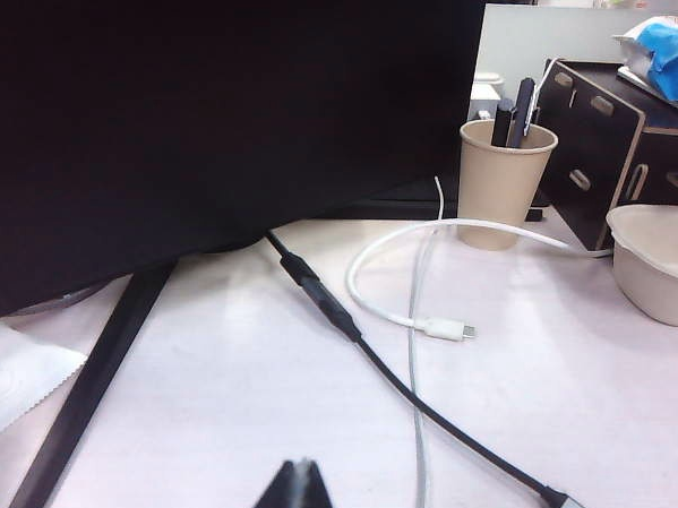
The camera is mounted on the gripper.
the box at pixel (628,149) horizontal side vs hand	right
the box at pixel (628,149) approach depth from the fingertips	32.2 cm
